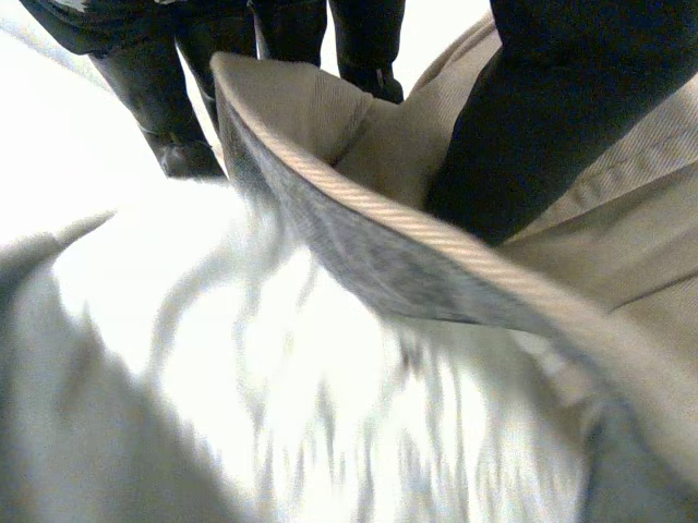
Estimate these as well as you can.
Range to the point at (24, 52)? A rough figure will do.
It's roughly 0.44 metres from the lens.

